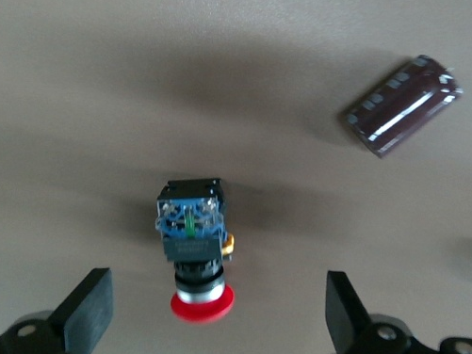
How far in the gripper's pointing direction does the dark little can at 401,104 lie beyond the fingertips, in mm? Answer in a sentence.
Depth-wise, along the approach, the dark little can at 401,104 lies in front of the fingers by 28 millimetres.

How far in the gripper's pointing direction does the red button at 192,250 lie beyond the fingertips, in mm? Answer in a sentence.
Depth-wise, along the approach, the red button at 192,250 lies in front of the fingers by 39 millimetres.

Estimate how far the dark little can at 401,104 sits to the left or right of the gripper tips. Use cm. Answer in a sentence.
Lining my fingers up with the dark little can at 401,104 takes a sideways move of 9.0 centimetres right.

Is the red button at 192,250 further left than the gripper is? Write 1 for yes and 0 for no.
1

